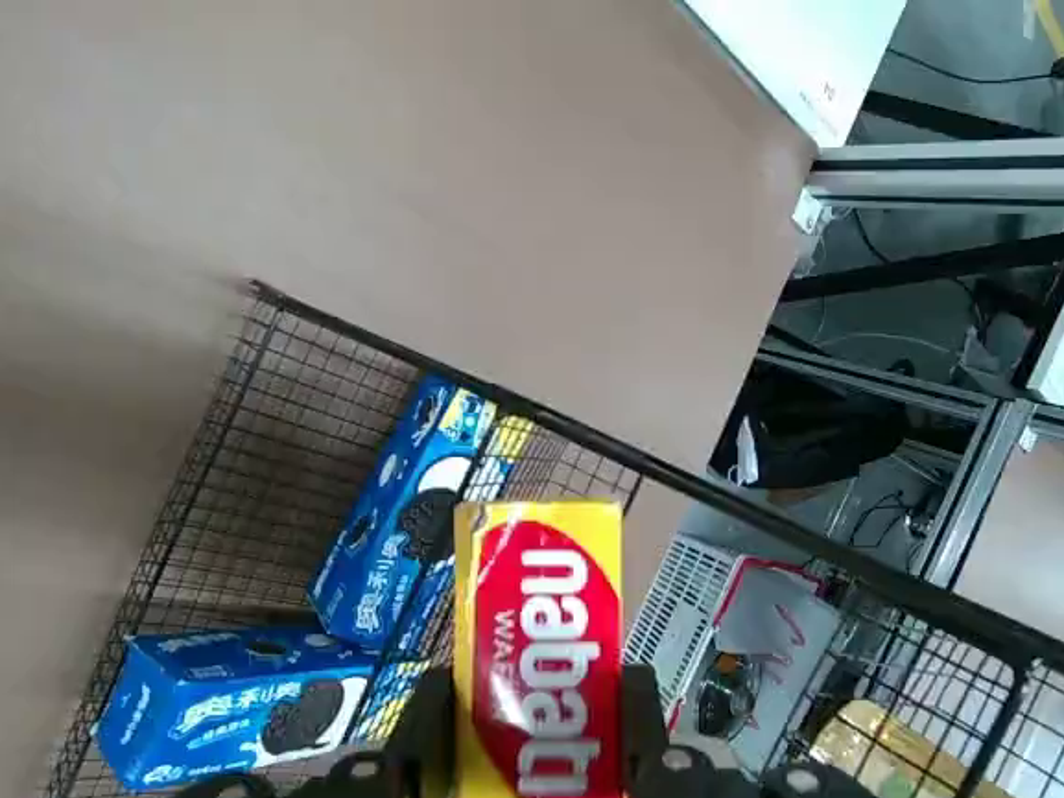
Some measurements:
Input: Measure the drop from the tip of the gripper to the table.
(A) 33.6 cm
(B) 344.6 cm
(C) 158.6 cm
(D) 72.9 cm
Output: A
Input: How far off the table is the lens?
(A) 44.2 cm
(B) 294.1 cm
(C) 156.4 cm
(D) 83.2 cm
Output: A
